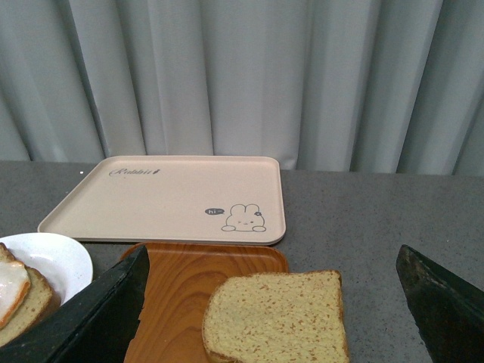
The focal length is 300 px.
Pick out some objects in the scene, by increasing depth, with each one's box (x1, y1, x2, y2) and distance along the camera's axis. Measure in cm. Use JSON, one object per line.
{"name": "bread slice", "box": [202, 270, 349, 363], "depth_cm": 29.6}
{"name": "bread slice", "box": [0, 243, 60, 346], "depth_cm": 32.2}
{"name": "fried egg", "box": [0, 261, 30, 329], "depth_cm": 33.5}
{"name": "white plate", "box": [0, 233, 93, 304], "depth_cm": 37.6}
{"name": "brown wooden tray", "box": [123, 242, 288, 363], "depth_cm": 37.9}
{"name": "light pink tray", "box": [38, 156, 285, 245], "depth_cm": 52.9}

